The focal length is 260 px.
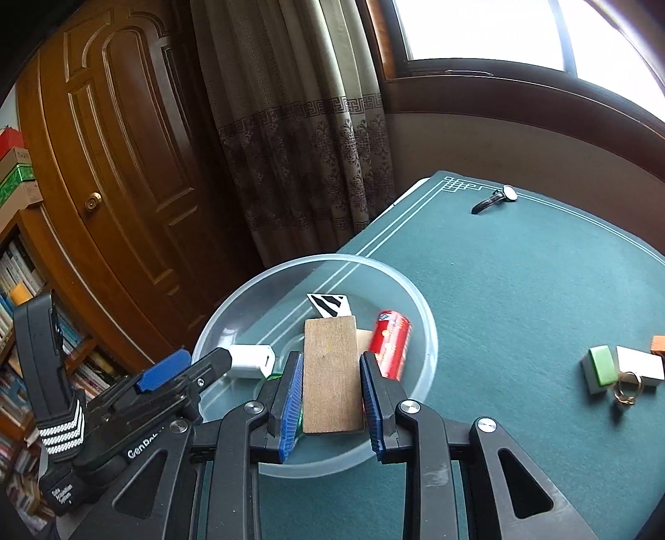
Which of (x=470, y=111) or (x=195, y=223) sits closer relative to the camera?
(x=470, y=111)

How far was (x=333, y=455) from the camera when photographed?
0.162 metres

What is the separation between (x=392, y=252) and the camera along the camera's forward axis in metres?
0.319

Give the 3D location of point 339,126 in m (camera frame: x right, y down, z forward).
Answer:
(0.017, -0.451, 0.594)

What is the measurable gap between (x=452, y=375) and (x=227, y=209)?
3.615 feet

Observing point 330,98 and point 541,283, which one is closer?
point 541,283

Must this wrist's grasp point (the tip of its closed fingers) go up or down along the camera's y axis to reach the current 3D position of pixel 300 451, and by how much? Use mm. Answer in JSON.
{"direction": "down", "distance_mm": 87}

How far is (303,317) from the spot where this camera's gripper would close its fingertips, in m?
0.147

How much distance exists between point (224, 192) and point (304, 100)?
56.6cm

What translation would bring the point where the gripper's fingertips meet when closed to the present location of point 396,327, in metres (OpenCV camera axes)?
(0.049, -0.007, 0.068)

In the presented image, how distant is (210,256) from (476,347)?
1108mm

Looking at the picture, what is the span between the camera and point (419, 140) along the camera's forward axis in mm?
621

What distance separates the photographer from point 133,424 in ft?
0.273

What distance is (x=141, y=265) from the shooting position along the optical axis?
0.814 meters

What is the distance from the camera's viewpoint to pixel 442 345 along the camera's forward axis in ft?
0.686

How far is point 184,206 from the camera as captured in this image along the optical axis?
0.878 metres

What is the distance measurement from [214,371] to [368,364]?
4.35 inches

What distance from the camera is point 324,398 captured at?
106 millimetres

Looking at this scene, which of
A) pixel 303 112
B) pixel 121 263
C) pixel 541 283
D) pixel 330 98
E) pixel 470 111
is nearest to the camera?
pixel 541 283

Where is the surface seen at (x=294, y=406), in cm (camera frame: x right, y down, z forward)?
(-1.5, 4.6, 9.3)

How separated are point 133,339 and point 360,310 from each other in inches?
43.54

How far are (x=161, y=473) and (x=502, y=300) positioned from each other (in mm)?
289

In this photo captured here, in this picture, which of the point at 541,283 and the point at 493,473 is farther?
the point at 541,283

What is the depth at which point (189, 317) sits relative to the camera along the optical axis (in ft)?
3.495

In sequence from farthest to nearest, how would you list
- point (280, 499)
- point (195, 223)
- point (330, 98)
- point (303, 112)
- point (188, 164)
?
point (195, 223), point (188, 164), point (303, 112), point (330, 98), point (280, 499)

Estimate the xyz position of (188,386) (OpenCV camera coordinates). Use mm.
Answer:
(-86, 57, 127)

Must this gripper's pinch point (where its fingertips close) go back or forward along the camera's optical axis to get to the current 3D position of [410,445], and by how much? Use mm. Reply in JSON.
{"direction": "back", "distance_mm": 64}
